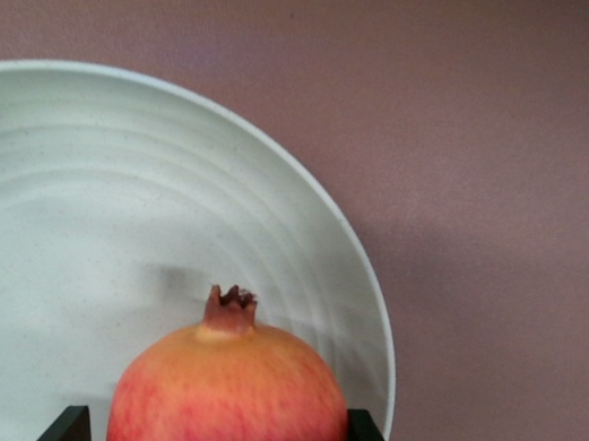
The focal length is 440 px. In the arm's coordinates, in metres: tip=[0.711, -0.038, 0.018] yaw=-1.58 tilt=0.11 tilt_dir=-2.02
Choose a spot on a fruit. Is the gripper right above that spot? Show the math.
Fruit: at (226, 430)
Spot straight below the gripper: (220, 401)
Gap right in the image ≈ 0.000 m
Gap up in the image ≈ 0.024 m, ignoring height (the point only appears below the landing spot because of the viewpoint)
Image right, in the arm's axes = (cos(yaw), sin(yaw)) = (cos(-1.58), sin(-1.58)) = (-0.009, -1.000)
Image up, in the arm's axes = (-sin(yaw), cos(yaw)) = (1.000, -0.009)
Move = gap right * image right + gap up * image up = 0.000 * (-0.009, -1.000) + 0.024 * (1.000, -0.009) = (0.024, 0.000) m
New position = tip + move = (0.711, -0.038) + (0.024, 0.000) = (0.735, -0.038) m
Length of the move = sqrt(0.024^2 + 0.000^2) = 0.024 m
Lined up (within 0.02 m)? 0.024 >= 0.02, so no
